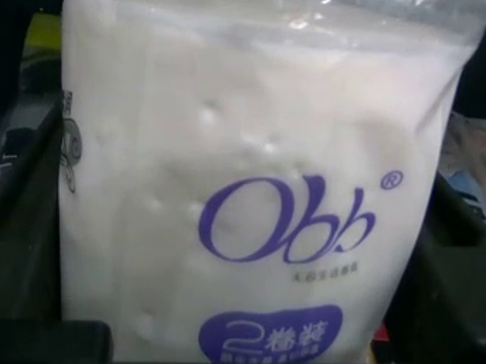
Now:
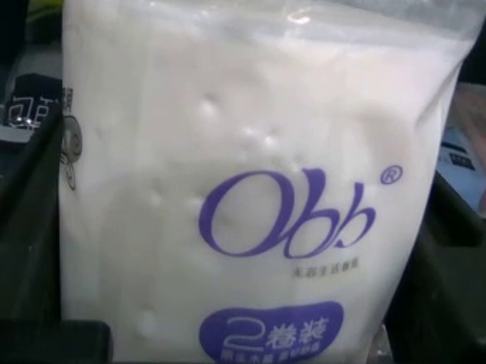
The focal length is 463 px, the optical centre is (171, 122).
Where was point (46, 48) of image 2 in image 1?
[39, 99]
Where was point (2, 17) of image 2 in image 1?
out of view
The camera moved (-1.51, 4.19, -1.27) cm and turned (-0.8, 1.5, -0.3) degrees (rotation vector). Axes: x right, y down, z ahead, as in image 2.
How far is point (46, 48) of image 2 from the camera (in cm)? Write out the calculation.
Same point in image 1: (39, 99)
Lens distortion: small
Corrected for the turn = (39, 99) rotated by (0.8, -1.5, 0.3) degrees = (26, 92)
Shift in y = 92 - 48 = 44 px
Pixels from centre = 92 - 122 = -30 px
Depth = (focal length * move down - pixels from centre * move ahead) / shift = (463 * 4.19 - (-30) * (-1.27)) / 44 = (1939.97 - 38.1) / 44 = 1901.87 / 44 = 43.2 cm
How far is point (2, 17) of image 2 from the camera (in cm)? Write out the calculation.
Same point in image 1: out of view, so can't triangulate
Depth ~ 49.1 cm
